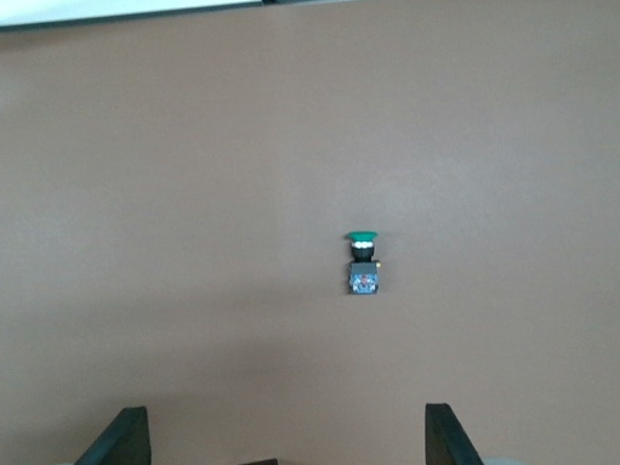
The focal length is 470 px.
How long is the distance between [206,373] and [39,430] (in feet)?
0.808

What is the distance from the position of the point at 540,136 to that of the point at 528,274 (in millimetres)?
180

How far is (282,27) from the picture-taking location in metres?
0.622

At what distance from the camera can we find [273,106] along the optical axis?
0.622 meters

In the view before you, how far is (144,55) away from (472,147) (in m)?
0.450

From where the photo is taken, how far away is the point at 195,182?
0.627 metres

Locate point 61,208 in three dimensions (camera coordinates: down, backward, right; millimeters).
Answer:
(-33, -637, -336)

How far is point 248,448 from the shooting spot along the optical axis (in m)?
0.620

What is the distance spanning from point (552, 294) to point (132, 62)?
63.3 cm

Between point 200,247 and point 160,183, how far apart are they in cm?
10.0

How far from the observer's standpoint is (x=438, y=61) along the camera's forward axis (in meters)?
0.611

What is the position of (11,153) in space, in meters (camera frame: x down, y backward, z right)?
(-0.107, -0.641, -0.405)

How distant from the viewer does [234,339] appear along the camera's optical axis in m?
0.623

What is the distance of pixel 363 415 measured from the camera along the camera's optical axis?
613 mm

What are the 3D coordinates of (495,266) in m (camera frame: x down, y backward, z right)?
(0.044, -0.606, 0.242)

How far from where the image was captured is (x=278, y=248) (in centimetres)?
62.1

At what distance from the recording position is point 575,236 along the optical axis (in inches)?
23.63

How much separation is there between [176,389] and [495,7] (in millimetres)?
655
